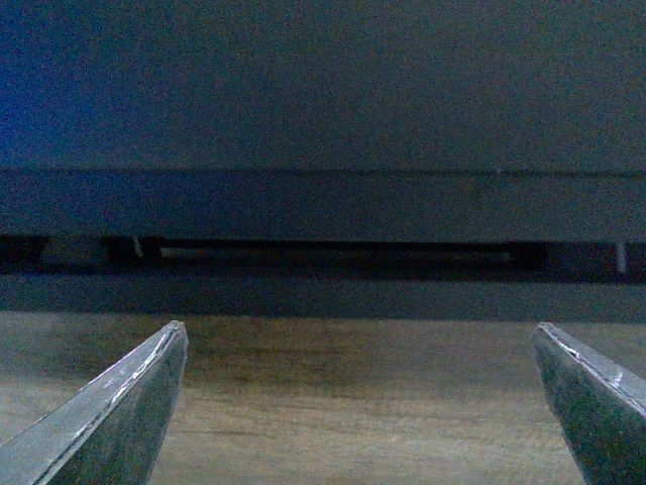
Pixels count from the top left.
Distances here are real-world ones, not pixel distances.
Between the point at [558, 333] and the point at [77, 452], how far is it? 3.9 inches
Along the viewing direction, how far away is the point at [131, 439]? 3.0 inches
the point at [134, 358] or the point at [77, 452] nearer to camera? the point at [77, 452]
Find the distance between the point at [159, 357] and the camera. 3.4 inches
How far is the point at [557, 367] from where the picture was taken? 3.6 inches
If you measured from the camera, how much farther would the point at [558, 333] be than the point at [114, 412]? 0.9 inches
